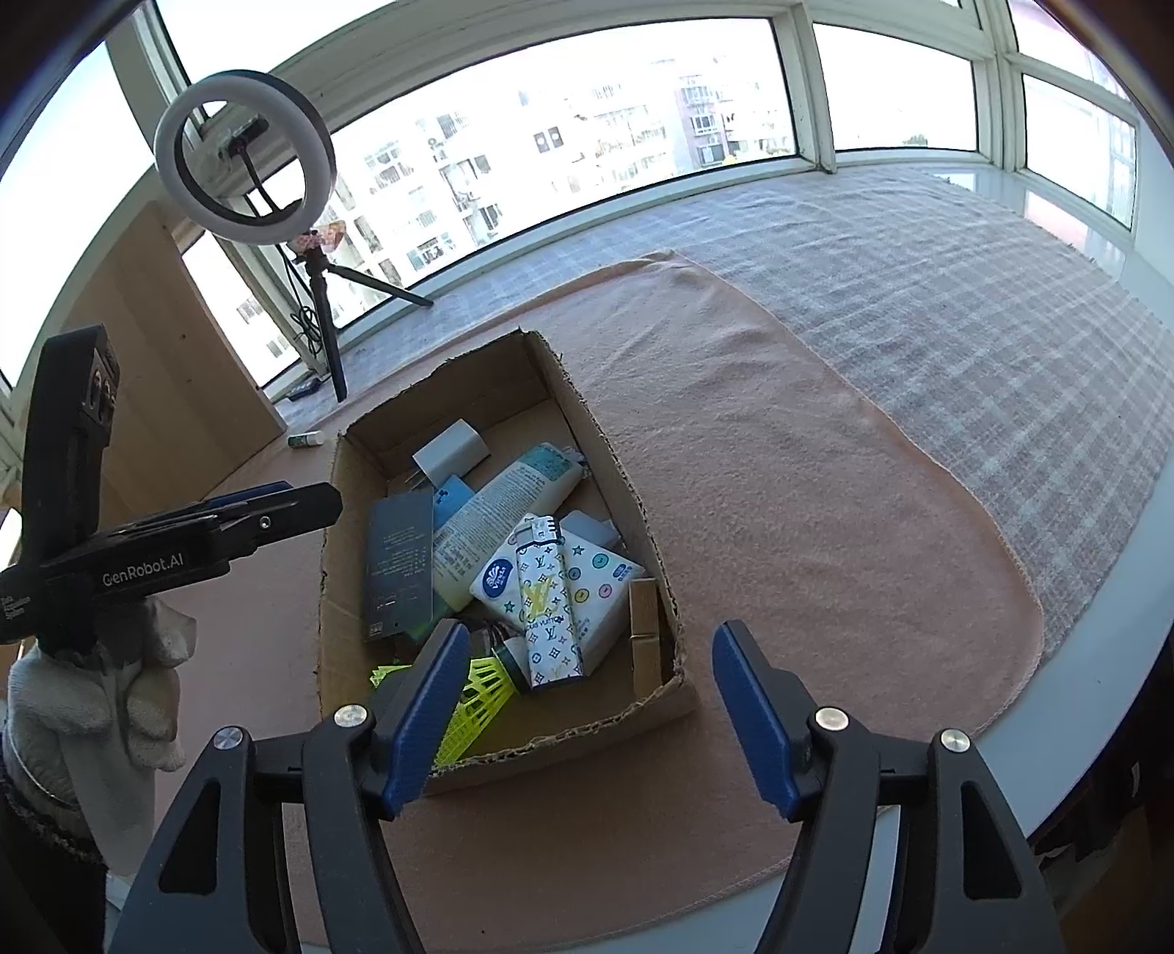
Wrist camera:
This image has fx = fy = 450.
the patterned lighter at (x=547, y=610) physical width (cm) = 2.2
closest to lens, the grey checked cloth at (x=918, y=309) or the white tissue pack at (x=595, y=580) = white tissue pack
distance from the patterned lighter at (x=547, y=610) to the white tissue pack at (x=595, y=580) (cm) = 2.6
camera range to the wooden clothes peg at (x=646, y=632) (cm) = 18.5
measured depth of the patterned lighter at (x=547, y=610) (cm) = 18.9
